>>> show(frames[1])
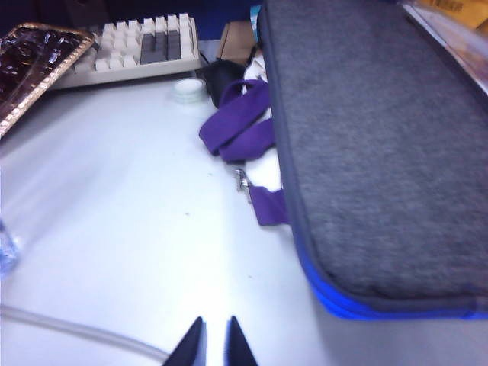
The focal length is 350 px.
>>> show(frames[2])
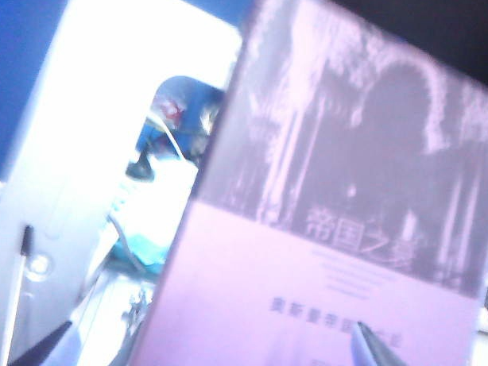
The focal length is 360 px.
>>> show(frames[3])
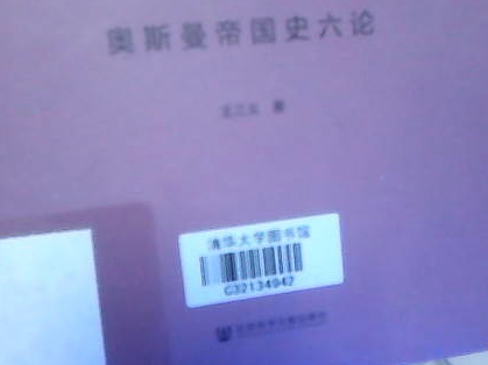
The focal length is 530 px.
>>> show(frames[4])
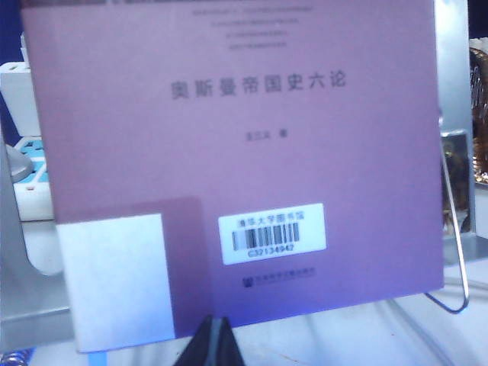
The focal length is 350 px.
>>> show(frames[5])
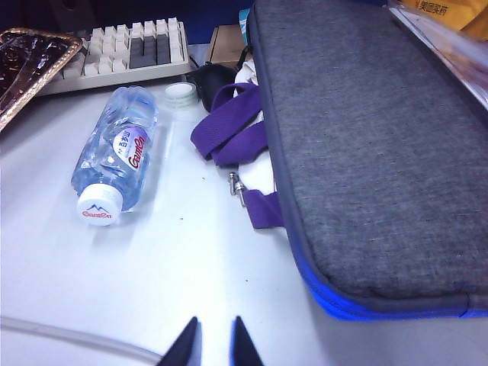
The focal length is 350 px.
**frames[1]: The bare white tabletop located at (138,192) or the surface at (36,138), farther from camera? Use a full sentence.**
Of the bare white tabletop located at (138,192) and the surface at (36,138), the more remote from the camera is the surface at (36,138).

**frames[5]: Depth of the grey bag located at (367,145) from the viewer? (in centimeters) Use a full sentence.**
The grey bag located at (367,145) is at a depth of 24.7 centimetres.

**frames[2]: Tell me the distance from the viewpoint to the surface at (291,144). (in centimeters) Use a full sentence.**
The z-distance from the camera to the surface at (291,144) is 14.9 centimetres.

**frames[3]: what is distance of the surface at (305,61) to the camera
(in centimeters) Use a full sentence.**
Along the camera's viewing axis, the surface at (305,61) is 12.4 centimetres out.

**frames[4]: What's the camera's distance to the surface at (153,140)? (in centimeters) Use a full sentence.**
Judging by eye, the surface at (153,140) is 11.8 centimetres from the camera.

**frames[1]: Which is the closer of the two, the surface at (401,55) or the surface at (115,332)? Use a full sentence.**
Measured from the camera, the closer of the surface at (401,55) and the surface at (115,332) is the surface at (115,332).

